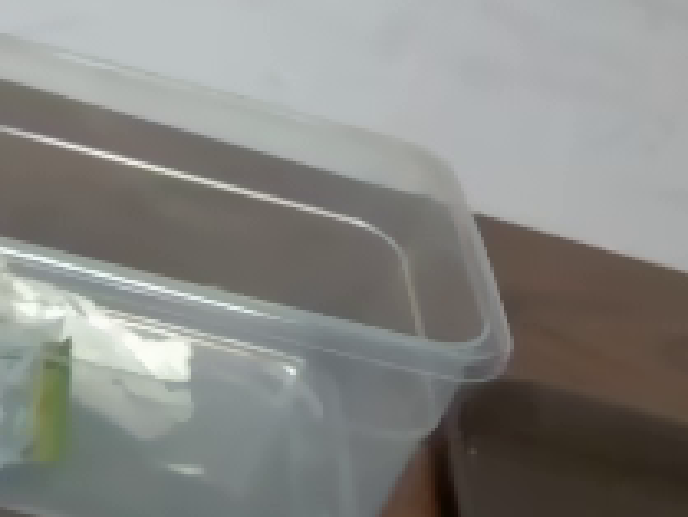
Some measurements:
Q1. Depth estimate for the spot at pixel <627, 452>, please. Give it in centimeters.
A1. It's roughly 48 centimeters from the lens.

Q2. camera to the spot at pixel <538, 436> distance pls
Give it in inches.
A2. 18 inches or so.

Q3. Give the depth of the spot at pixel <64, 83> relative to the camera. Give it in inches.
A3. I'd estimate 15 inches.

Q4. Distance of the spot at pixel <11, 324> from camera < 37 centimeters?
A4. yep

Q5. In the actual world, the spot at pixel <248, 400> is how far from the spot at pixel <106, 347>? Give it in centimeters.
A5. My estimate is 4 centimeters.

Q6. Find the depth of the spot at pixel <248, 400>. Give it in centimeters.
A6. Close to 29 centimeters.

